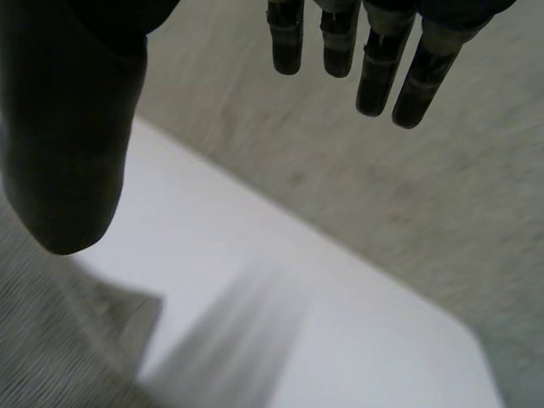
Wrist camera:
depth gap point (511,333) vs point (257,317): 8.5 in.
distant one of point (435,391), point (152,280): Point (435,391).
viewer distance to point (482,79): 21.2 in.
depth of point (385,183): 24.8 in.
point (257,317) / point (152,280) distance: 5.2 in.
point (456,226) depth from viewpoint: 24.1 in.
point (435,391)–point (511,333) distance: 11.0 in.
